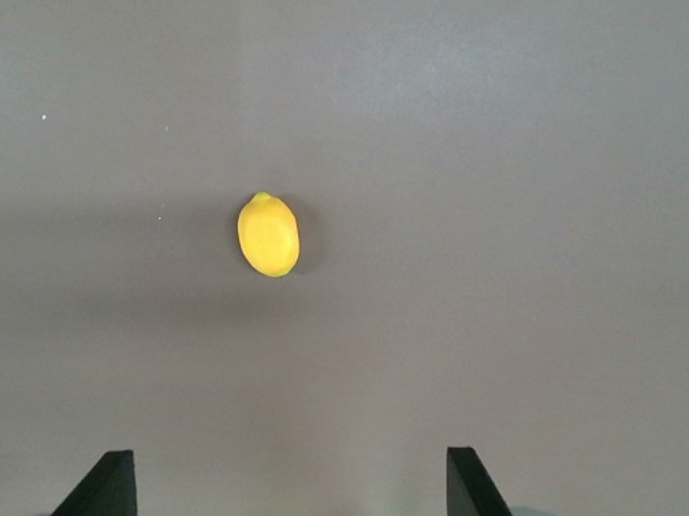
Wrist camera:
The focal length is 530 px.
sideways + vertical offset from gripper axis to the lemon at (265, 221) Answer: Left by 0.046 meters, up by 0.060 meters.
Looking down the gripper's axis, how far ahead of the tips is the lemon at (265, 221)? Answer: 0.382 meters.
